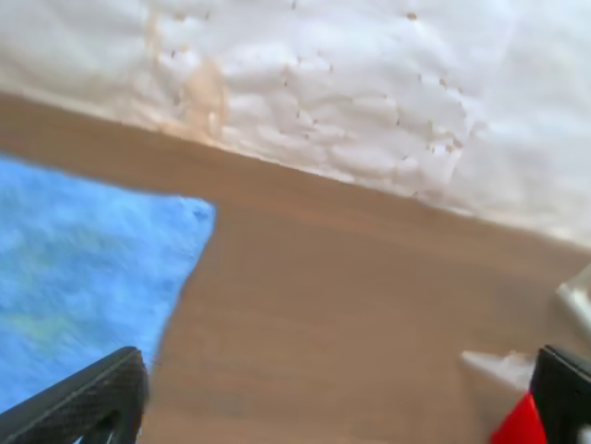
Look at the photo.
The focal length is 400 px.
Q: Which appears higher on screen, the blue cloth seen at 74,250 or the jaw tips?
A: The blue cloth seen at 74,250.
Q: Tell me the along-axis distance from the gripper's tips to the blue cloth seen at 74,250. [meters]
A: 0.200 m.
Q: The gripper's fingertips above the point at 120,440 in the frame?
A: Yes.
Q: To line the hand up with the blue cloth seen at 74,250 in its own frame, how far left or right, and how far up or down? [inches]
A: 8.9 in left and 3.7 in down.
